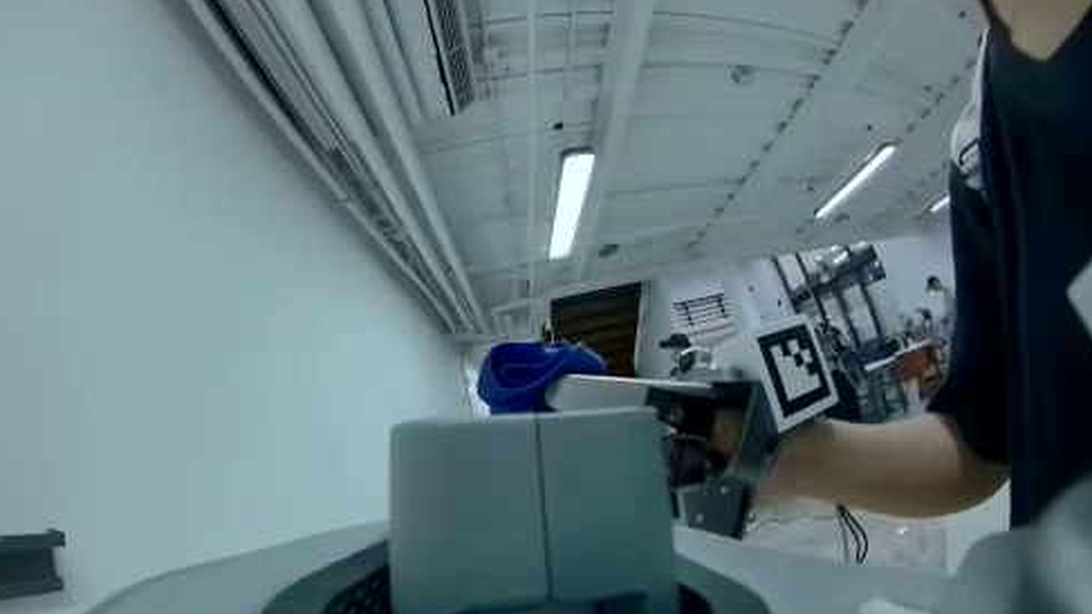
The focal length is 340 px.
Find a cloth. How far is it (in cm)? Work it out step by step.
Position in the image: (514, 377)
Edges: (477, 381), (607, 371)
Size in pixels = √((607 - 477)² + (381 - 371)²) = 130 px
True size ≈ 8.4 cm
Distance = focal length · true size / size in pixels = 340 · 8.4 / 130 = 22.0 cm
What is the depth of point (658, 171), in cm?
246.8
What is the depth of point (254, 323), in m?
0.942
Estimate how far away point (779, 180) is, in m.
2.721
